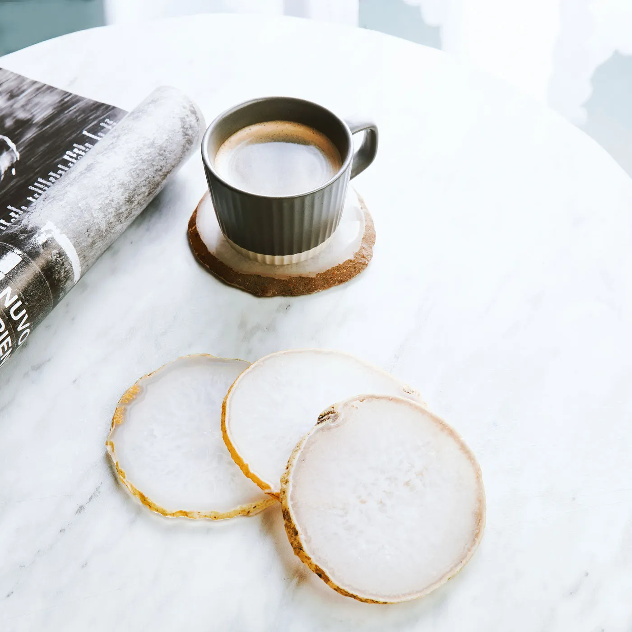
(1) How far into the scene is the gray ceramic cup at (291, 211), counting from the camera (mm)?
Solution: approximately 470 millimetres
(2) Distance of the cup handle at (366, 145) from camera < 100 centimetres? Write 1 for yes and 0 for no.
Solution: 1
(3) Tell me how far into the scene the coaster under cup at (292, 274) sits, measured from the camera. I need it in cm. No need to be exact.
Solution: approximately 52 centimetres
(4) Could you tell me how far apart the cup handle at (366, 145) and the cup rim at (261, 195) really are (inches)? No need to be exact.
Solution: approximately 3 inches
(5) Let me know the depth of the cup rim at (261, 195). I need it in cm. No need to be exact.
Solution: approximately 46 centimetres
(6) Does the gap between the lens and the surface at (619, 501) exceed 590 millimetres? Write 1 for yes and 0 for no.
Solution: 0
